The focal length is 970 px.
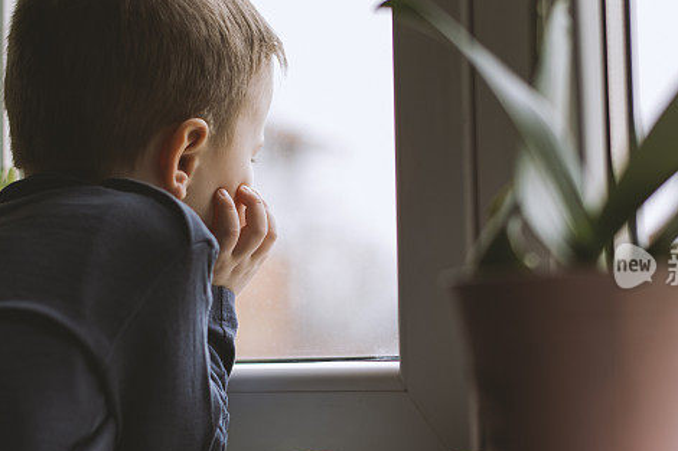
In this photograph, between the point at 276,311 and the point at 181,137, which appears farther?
the point at 276,311

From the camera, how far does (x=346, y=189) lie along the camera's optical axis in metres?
1.01

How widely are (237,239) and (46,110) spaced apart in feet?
0.68

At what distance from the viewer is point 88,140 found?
88 centimetres

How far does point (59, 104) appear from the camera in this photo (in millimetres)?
886

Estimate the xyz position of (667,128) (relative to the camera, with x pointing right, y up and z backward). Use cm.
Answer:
(17, 5, -51)

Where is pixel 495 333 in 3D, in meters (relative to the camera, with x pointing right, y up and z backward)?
(0.08, -0.06, -0.50)

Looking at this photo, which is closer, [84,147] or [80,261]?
[80,261]

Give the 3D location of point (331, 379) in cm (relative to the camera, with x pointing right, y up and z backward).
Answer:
(-1, -15, -91)

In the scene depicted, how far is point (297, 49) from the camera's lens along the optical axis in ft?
3.53

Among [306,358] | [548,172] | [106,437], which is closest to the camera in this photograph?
[548,172]

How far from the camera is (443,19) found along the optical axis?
1.76 ft

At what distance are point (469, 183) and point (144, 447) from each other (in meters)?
0.34

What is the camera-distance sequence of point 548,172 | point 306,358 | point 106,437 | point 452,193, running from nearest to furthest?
point 548,172
point 106,437
point 452,193
point 306,358

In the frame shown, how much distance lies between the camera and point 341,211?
39.9 inches

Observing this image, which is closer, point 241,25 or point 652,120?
point 652,120

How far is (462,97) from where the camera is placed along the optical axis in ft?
2.76

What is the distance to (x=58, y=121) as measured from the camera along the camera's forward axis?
35.0 inches

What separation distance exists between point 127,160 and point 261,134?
0.15m

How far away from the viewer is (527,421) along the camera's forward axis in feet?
1.63

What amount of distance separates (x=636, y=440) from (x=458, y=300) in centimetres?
12

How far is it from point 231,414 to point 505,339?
1.74 feet

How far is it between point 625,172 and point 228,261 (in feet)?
1.56
